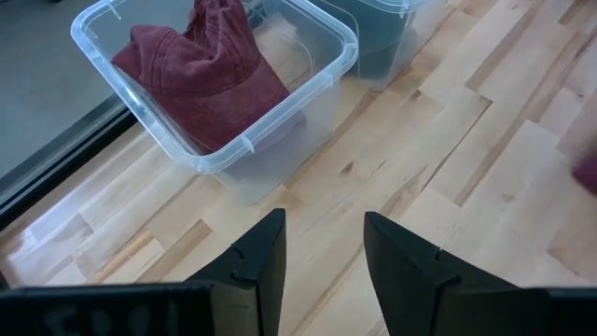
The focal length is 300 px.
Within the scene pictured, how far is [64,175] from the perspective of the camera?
0.406 meters

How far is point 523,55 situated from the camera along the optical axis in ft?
1.383

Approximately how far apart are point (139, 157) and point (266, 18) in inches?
11.55

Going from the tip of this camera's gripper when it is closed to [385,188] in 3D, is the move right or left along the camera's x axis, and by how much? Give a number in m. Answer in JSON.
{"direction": "right", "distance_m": 0.091}

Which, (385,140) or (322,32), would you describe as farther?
(385,140)

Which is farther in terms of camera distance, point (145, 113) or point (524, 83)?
point (524, 83)

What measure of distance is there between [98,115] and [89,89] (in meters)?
1.604

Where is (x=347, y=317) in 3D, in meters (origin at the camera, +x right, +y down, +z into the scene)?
(0.048, 0.150, 0.308)

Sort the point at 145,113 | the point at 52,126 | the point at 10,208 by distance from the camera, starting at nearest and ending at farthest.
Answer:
the point at 145,113, the point at 10,208, the point at 52,126

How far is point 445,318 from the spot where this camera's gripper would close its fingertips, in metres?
0.055

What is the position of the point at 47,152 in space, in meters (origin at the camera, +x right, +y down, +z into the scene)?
(-0.351, -0.026, 0.413)

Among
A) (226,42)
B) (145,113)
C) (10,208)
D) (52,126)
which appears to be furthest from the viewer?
(52,126)

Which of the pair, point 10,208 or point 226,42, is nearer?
point 226,42

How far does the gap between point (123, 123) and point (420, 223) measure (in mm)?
417

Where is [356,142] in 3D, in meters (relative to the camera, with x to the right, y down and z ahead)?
(0.072, -0.037, 0.390)

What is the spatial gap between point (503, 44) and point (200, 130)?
0.440m

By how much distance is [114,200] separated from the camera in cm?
38.8

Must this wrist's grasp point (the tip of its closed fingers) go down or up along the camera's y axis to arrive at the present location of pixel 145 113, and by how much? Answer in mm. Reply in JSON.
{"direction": "up", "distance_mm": 66}

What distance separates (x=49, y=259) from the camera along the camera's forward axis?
36.2cm

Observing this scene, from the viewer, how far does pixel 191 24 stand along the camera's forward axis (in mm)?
366

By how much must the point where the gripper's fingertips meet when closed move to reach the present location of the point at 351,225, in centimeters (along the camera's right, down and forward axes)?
(4.7, 4.3, 23.7)

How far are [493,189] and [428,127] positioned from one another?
4.15 inches

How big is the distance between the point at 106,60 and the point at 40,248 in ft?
0.852

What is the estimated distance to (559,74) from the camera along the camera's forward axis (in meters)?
0.403

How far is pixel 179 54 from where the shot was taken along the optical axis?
30.5 cm

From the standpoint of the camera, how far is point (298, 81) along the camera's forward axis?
1.443ft

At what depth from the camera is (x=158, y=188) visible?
0.390 metres
